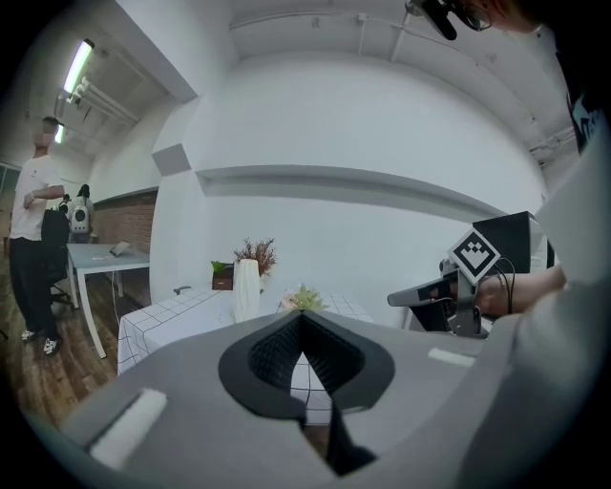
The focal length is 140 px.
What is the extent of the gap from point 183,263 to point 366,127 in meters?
1.514

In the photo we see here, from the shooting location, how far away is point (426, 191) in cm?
79.8

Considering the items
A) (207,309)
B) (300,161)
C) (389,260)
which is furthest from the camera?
(389,260)

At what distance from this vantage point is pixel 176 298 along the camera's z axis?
0.441 m

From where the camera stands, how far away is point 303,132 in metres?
0.758

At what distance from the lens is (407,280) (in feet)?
2.737

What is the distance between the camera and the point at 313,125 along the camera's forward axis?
75.4 cm

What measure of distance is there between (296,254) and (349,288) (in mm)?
406

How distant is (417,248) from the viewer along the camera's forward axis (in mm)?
831

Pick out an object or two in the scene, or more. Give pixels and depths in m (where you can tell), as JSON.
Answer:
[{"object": "vase", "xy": [246, 287], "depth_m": 0.355}, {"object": "person", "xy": [33, 240]}]

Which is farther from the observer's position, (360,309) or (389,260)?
(389,260)

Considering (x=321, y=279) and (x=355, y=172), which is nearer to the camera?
(x=355, y=172)

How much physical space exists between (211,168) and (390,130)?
1214 millimetres

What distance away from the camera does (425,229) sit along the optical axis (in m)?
0.827

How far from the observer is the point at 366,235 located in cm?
86.6

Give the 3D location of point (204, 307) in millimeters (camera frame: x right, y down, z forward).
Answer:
(-365, 238, 444)

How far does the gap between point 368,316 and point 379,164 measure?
31.36 inches

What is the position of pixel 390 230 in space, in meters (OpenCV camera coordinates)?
(0.566, -0.078, 0.851)
